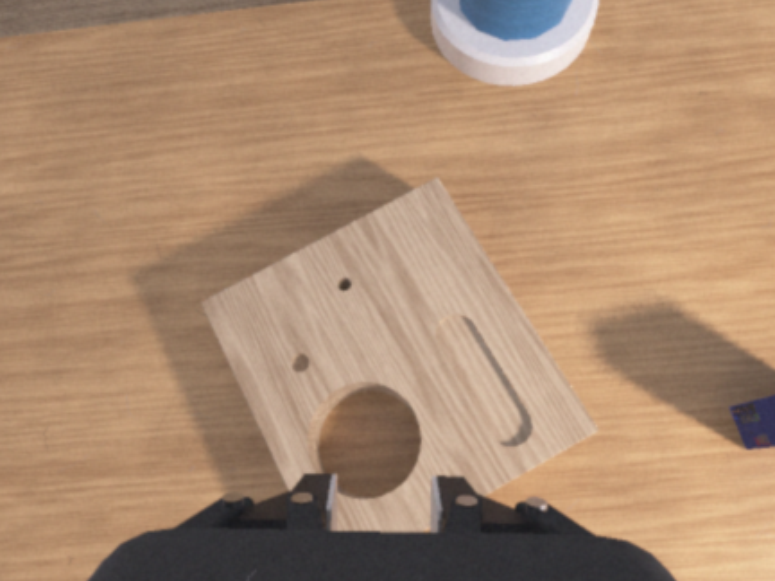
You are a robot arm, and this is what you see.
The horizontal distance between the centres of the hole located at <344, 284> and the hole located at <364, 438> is 7.0 centimeters.
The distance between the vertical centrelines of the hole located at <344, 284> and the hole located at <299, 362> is 4.1 centimeters.
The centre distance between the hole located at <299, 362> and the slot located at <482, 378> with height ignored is 8.1 centimeters.
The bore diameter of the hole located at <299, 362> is 0.9 centimeters.
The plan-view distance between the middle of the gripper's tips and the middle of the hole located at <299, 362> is 7.3 centimeters.
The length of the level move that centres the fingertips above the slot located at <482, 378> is 6.0 centimeters.
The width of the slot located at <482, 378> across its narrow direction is 1.9 centimeters.
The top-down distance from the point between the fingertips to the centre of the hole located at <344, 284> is 9.7 centimeters.
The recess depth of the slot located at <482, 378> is 0.3 centimeters.
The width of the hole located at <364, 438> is 4.9 centimeters.
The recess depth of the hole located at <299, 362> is 0.4 centimeters.
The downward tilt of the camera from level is 73 degrees.
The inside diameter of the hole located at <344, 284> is 0.7 centimeters.
